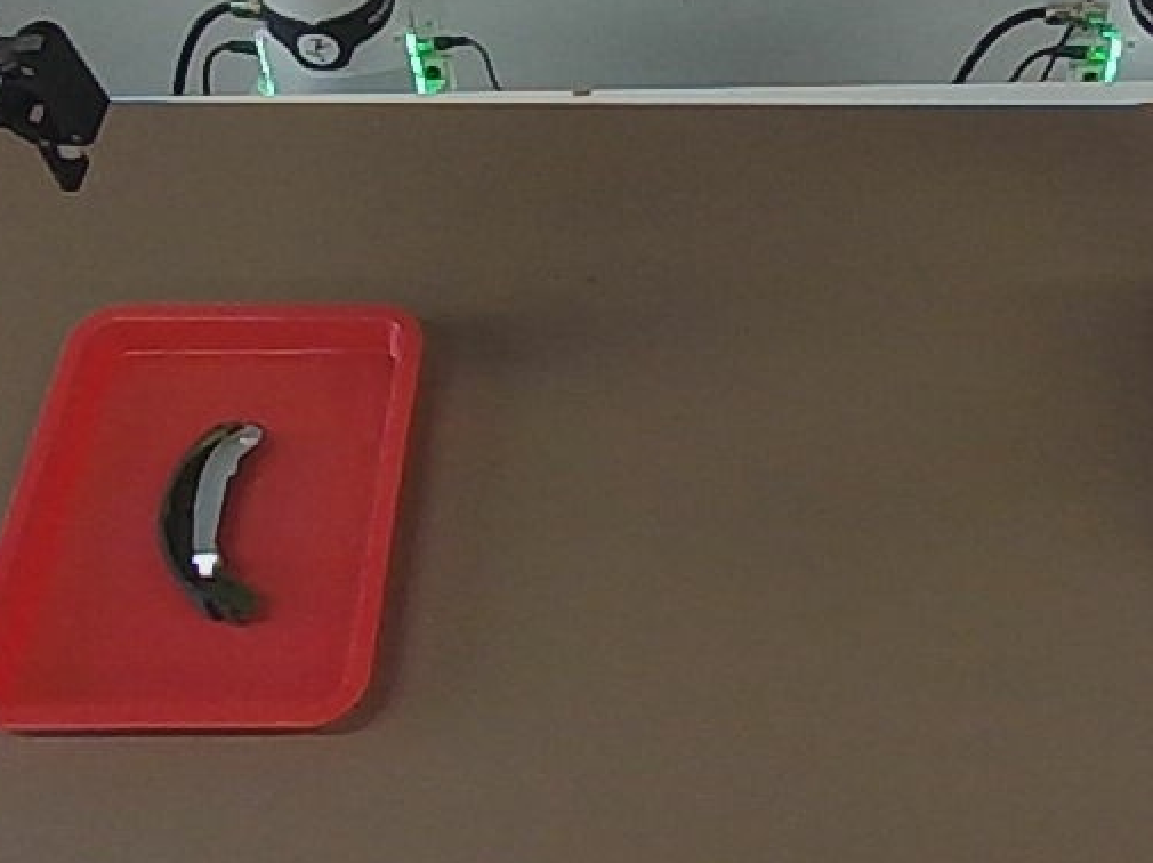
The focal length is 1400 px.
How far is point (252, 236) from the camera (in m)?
1.15
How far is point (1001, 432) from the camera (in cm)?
104.8
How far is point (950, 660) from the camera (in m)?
0.94
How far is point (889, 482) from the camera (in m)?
1.02
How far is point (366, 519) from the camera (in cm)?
98.2
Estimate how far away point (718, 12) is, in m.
1.95
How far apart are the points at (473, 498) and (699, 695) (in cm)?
22.3
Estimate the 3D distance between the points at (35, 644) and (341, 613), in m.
0.20
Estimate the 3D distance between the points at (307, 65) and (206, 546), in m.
0.54
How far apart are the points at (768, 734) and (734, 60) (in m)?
1.32
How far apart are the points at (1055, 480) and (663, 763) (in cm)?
35.1
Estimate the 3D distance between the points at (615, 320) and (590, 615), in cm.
25.5
